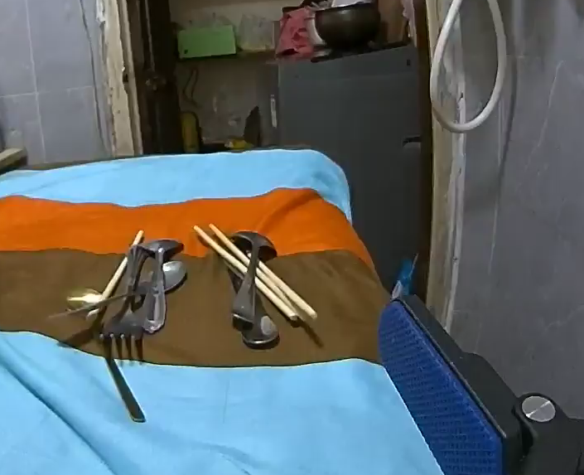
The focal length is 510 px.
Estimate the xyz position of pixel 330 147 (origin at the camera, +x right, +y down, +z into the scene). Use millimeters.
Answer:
(112, -250, 1445)

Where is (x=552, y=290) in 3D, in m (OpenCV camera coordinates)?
(0.508, 0.119, 0.893)

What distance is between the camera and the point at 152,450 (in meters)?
0.209

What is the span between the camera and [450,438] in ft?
0.289

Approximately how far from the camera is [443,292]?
4.040 feet

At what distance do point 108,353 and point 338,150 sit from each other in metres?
1.237

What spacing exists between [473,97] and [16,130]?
1.017 m

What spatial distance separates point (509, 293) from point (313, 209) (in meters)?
0.735

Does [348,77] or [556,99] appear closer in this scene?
[556,99]

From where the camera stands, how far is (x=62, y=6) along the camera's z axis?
35.83 inches

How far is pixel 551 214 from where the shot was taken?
2.913 feet

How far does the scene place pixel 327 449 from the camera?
0.220 m

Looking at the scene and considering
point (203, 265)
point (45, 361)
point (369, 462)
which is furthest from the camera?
point (203, 265)

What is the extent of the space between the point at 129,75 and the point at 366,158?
0.736 meters

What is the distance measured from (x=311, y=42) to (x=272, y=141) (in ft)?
1.381

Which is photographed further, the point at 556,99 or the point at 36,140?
the point at 36,140

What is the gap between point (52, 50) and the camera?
940 millimetres

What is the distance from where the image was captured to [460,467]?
0.083 m

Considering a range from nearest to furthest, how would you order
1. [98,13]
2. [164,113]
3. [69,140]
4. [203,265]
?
[203,265] → [98,13] → [69,140] → [164,113]

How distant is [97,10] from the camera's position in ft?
3.034

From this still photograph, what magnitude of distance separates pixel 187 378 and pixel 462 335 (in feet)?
3.654

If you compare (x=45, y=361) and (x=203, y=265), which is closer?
(x=45, y=361)

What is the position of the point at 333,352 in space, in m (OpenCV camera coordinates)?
(0.026, 0.068, 0.297)
